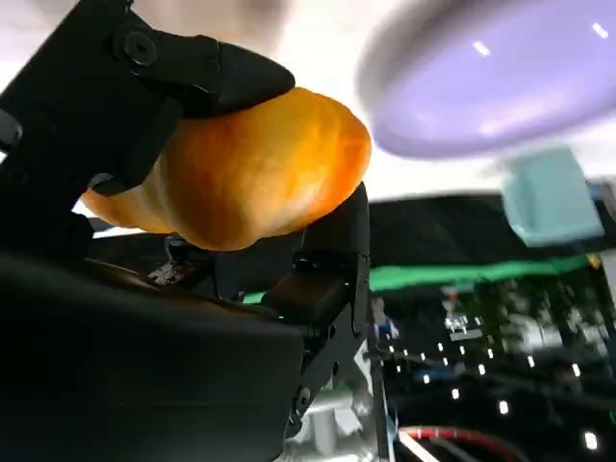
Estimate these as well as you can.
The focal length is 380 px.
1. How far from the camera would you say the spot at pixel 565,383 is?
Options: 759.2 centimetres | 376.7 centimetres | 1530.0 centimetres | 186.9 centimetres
376.7 centimetres
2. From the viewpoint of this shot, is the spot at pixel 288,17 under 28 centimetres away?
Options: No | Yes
Yes
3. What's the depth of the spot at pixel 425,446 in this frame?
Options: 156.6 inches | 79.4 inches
156.6 inches
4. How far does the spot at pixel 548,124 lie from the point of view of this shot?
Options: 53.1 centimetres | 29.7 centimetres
29.7 centimetres
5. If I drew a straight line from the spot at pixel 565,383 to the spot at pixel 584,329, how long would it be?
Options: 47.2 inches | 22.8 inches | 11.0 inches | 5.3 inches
22.8 inches
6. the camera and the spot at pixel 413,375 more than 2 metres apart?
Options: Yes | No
Yes
